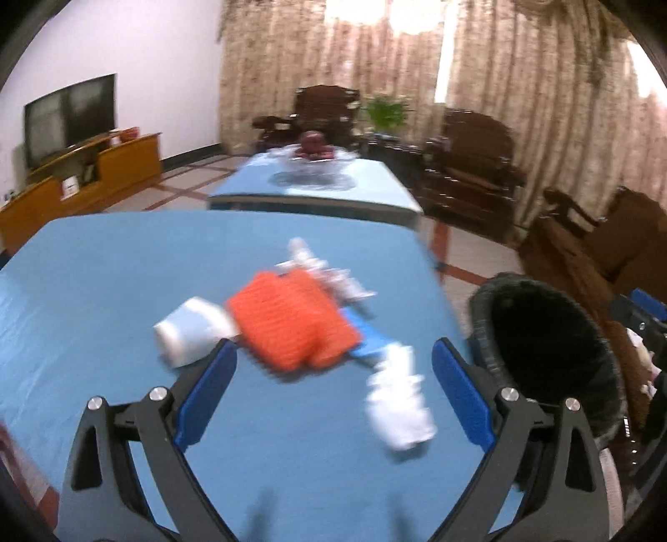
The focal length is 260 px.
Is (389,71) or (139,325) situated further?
(389,71)

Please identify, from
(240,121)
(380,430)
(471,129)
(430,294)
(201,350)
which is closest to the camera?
(380,430)

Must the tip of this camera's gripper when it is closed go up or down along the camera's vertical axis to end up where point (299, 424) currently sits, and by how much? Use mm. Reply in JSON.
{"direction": "down", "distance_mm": 102}

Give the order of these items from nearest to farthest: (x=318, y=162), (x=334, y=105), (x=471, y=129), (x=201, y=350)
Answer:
(x=201, y=350), (x=318, y=162), (x=471, y=129), (x=334, y=105)

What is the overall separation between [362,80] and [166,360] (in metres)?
2.970

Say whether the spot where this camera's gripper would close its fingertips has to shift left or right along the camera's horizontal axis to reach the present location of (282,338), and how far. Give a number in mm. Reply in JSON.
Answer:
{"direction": "left", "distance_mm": 50}

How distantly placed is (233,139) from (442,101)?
2910 mm

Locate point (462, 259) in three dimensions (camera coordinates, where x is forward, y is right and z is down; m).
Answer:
(1.466, 0.802, -0.083)

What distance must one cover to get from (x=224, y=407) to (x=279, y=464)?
0.076 metres

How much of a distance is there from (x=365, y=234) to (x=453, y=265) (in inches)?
43.45

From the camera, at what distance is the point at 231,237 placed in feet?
1.462

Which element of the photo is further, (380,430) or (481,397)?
(380,430)

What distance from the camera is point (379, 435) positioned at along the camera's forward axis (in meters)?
0.197

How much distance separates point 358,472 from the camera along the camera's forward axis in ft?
0.550

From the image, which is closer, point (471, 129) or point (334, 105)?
point (471, 129)

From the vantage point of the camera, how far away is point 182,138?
2710mm

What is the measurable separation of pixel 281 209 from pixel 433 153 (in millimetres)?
1646

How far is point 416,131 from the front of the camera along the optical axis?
2296mm

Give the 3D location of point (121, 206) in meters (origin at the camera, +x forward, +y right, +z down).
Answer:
(1.763, -2.058, -0.641)

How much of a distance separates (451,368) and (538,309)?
44.4 centimetres

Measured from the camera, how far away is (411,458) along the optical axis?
17.7cm

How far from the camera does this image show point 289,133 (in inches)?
95.12

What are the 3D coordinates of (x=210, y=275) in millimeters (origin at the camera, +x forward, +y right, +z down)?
(354, -186, 3)

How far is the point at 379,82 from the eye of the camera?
2137 millimetres

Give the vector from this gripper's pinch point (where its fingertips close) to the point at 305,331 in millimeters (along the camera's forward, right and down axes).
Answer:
(108, -27, 20)

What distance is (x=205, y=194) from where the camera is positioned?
1989mm

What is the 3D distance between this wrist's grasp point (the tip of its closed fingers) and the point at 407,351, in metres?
0.129
